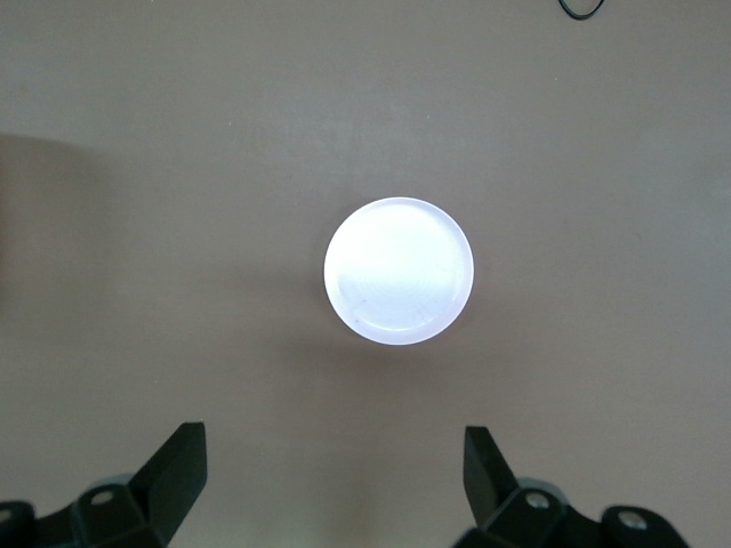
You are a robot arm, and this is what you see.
1. The gripper tips — how far from the white plate near column 399, row 271? Round it. Say it as you would aloud.
Sixteen inches
